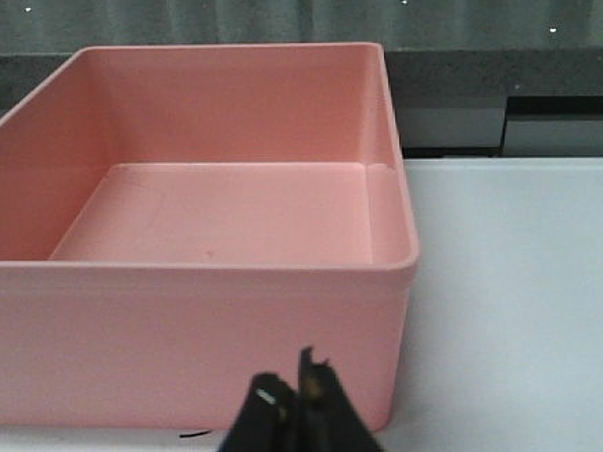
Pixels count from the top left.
depth of the point at <538, 305>
In cm, please. Number only.
41
depth of the point at <92, 103> relative to the point at <512, 394>, how much more
In cm, please. Number only.
20
How far would I have to move to get from the point at <331, 279> to the point at <92, 103> in a straight line? In cm, please. Number only.
36
the depth at the point at <233, 314>? In cm, please. Number only.
28
Need to know the nearer one: the point at <569, 363> or the point at <331, 279>.
point at <331, 279>
